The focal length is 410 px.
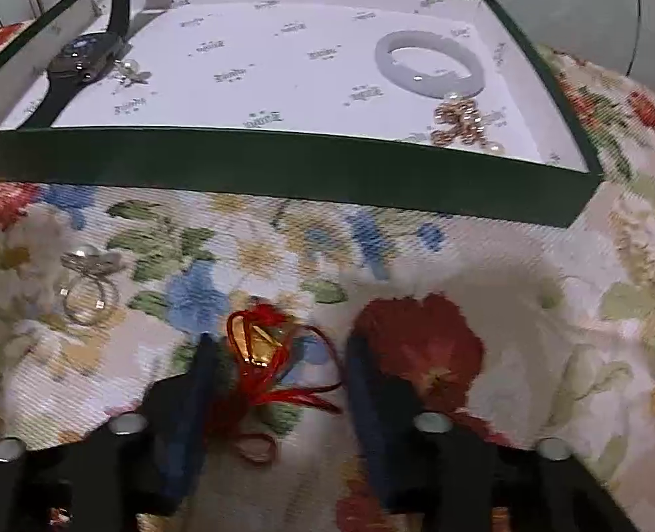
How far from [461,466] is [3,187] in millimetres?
223

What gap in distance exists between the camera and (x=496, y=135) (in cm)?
19.7

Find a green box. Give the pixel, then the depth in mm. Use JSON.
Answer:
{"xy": [255, 164], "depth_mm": 147}

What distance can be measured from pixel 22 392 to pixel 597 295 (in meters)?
0.23

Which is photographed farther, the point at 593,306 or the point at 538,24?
the point at 538,24

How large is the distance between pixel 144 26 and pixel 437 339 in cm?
28.9

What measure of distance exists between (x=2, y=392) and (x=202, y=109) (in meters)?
0.16

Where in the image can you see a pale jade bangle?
(428, 61)

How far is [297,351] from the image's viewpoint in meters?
0.13

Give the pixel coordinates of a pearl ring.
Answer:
(89, 280)

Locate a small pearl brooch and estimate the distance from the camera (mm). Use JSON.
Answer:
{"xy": [132, 72], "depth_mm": 209}

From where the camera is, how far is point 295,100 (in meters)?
0.20

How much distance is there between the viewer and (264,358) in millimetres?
127

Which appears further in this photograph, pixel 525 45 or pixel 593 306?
pixel 525 45

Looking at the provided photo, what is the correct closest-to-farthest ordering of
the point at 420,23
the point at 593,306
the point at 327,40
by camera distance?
the point at 593,306, the point at 327,40, the point at 420,23

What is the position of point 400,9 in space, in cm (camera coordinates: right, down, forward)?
(6.1, -19.6, 26.9)

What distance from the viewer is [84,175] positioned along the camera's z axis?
0.511 ft

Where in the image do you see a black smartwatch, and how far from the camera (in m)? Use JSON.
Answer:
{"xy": [85, 56], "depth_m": 0.193}

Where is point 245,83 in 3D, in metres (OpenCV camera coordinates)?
(-0.043, -0.100, 0.206)

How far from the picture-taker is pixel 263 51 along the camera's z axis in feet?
0.74

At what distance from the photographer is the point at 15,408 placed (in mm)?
107

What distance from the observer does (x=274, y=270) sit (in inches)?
5.78
